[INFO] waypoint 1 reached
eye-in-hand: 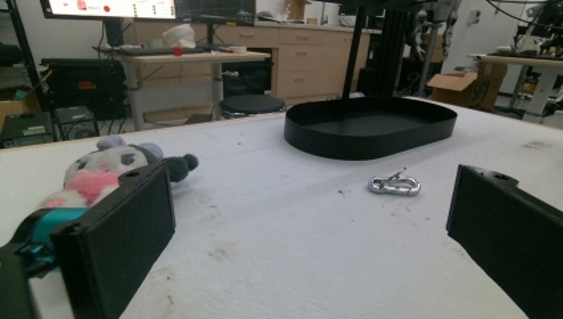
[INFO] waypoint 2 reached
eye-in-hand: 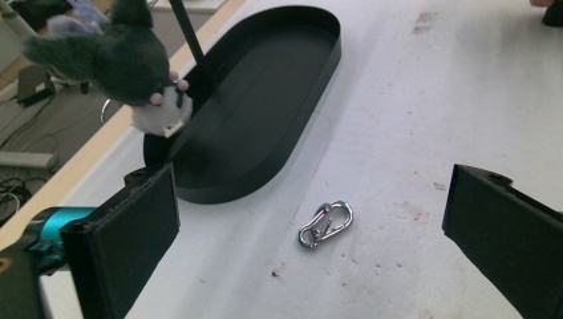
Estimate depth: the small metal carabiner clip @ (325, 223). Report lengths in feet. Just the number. 0.7
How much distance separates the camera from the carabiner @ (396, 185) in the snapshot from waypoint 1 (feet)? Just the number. 0.9
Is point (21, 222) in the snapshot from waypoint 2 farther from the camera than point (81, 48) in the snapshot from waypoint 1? No
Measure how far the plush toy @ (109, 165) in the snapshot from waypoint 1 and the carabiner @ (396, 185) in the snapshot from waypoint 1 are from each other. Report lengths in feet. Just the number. 0.8
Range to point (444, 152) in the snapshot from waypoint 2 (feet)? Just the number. 0.8
